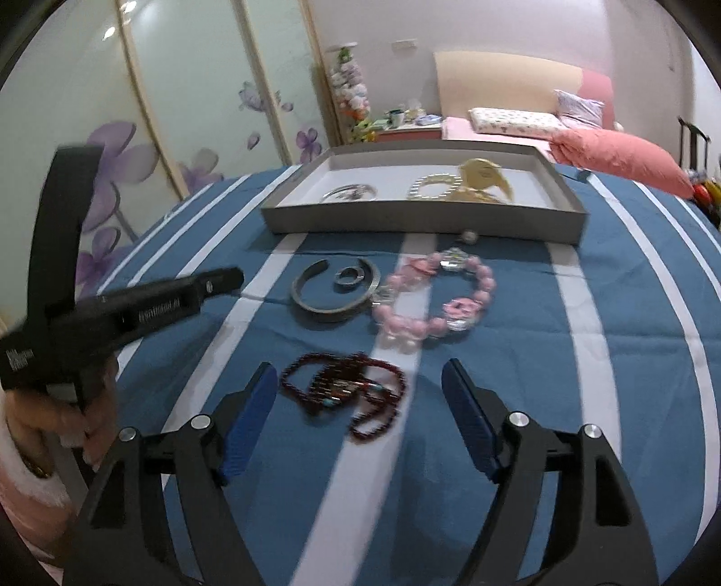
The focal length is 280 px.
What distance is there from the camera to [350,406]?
0.144 meters

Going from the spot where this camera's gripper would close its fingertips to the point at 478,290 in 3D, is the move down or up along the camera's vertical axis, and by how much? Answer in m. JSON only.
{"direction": "up", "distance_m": 0.038}

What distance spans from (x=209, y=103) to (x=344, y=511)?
1.426m

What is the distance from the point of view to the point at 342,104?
1.774m

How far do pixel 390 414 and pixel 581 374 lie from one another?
11.7 centimetres

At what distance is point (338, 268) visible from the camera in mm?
232

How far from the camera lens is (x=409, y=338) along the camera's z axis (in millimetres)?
169

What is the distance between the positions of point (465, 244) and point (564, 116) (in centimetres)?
214.5

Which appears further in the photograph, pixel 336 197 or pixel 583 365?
pixel 336 197

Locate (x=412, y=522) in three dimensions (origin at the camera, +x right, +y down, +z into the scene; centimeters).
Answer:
(2.4, 10.6, 9.4)

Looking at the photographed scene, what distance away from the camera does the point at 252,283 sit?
0.241 meters

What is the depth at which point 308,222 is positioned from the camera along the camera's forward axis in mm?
272

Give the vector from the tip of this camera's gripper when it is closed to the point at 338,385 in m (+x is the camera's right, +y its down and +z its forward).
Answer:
(-0.013, 0.015, 0.019)

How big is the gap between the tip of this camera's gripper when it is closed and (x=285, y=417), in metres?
0.059

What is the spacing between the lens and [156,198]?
75.0 centimetres

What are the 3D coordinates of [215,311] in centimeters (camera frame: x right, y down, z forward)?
(-12.9, 1.7, 22.5)

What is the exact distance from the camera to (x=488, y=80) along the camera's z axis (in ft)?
4.640

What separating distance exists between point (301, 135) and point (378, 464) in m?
1.921

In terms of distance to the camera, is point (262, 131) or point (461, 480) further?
point (262, 131)

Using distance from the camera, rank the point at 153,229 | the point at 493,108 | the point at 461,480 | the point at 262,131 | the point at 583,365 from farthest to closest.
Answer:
the point at 493,108, the point at 262,131, the point at 153,229, the point at 583,365, the point at 461,480

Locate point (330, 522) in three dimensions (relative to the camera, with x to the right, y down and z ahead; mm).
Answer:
(-14, 110, 99)

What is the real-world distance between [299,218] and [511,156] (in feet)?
1.009

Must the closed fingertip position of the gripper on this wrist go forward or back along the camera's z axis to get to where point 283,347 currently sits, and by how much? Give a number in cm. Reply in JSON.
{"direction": "forward", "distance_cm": 5.3}

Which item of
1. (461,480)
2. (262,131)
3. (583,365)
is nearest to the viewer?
(461,480)

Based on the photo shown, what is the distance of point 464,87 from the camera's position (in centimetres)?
151.9

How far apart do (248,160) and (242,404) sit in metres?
1.463
